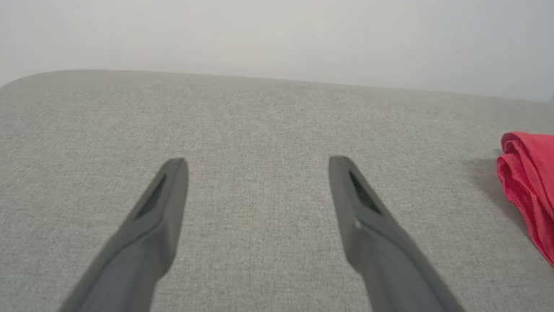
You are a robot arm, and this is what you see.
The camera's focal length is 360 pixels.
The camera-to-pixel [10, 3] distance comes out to 572 millimeters.
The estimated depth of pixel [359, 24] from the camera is 631 millimeters.
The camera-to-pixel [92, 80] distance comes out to 454 millimeters.
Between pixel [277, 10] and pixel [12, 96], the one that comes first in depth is pixel [12, 96].
